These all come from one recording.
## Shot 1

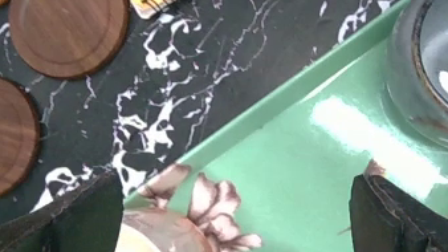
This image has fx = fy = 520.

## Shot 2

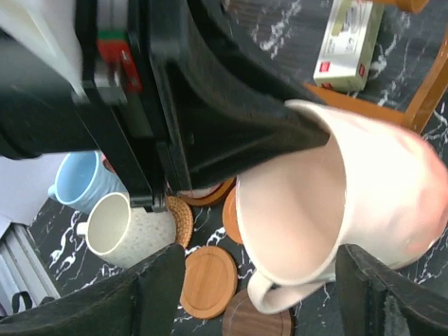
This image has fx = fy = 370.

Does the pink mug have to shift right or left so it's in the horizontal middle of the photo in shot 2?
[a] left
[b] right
a
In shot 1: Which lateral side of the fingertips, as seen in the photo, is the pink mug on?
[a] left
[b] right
a
